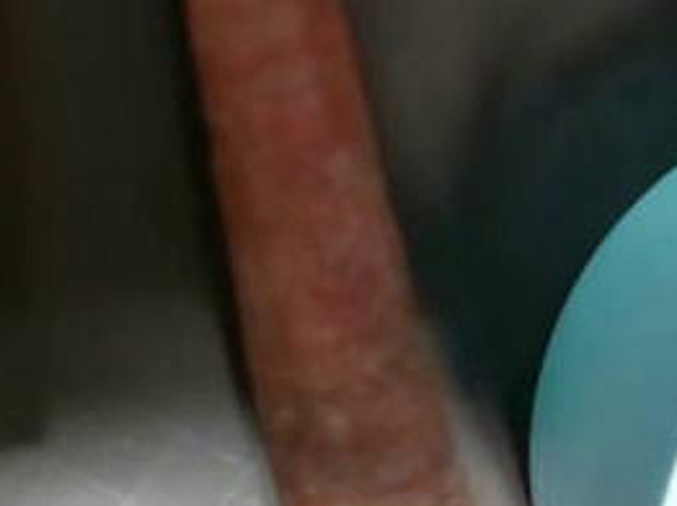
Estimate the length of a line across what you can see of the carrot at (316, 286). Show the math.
Physical size ~ 2.1 cm
Edge pixels: (239, 306), (404, 264)
Size in the image = sqrt((404 - 239)**2 + (306 - 264)**2) = 170 px
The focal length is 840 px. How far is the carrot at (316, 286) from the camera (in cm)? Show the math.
Distance from the camera = focal length * physical size / size in the image = 840 * 2.1 / 170 = 10.4 cm
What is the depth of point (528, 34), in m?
0.123
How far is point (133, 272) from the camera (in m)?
0.114
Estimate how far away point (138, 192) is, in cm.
11.2
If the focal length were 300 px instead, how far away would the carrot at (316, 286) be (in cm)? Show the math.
Distance from the camera = focal length * physical size / size in the image = 300 * 2.1 / 170 = 3.7 cm
